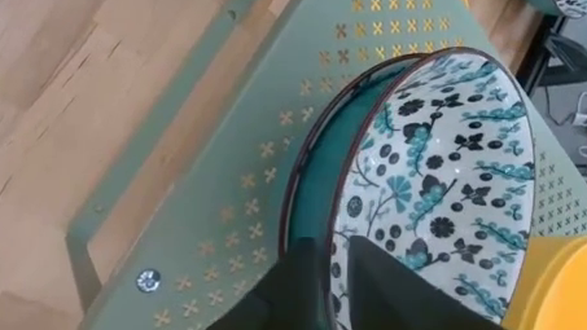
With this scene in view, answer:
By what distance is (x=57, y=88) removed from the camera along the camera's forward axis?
0.27 metres

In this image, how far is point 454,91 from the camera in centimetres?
15.6

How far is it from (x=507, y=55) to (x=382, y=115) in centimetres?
41.1

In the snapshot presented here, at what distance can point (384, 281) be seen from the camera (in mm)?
77

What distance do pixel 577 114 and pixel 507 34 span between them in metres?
2.07

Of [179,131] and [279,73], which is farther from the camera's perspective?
[179,131]

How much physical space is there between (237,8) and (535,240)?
259mm

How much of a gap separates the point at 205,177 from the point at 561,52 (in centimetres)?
51.4

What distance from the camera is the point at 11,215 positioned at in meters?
0.26

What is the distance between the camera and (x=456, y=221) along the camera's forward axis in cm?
18.8

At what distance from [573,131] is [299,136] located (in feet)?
8.01

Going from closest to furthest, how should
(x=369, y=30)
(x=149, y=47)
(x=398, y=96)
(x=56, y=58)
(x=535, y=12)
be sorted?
(x=398, y=96) → (x=369, y=30) → (x=56, y=58) → (x=149, y=47) → (x=535, y=12)

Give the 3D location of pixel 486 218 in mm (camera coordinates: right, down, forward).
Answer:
(85, 23, 183)

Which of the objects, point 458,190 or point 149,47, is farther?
point 149,47

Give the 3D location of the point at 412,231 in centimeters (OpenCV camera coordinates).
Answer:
(5.5, 3.1, 19.3)

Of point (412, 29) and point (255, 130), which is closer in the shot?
point (255, 130)

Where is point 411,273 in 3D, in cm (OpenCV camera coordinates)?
(2.3, 2.1, 8.1)

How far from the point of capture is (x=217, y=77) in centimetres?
32.2

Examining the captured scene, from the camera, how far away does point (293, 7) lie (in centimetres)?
18.1

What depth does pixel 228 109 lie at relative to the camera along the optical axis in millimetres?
169

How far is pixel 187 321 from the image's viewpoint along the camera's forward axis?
0.548 feet

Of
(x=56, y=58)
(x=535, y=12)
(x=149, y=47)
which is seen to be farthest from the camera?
(x=535, y=12)

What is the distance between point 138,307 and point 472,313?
129mm
